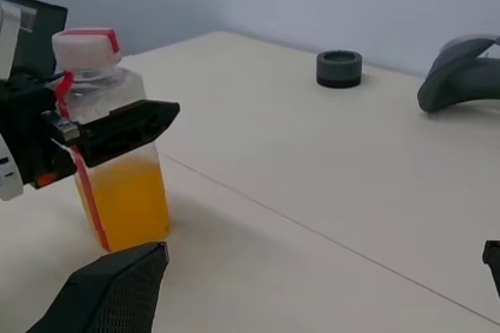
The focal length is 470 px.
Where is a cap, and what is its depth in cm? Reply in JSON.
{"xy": [90, 48], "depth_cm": 28.1}
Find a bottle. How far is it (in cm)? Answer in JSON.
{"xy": [123, 196], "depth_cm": 33.4}
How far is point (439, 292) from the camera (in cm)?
32.4
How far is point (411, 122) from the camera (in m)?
0.555
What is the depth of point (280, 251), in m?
0.368
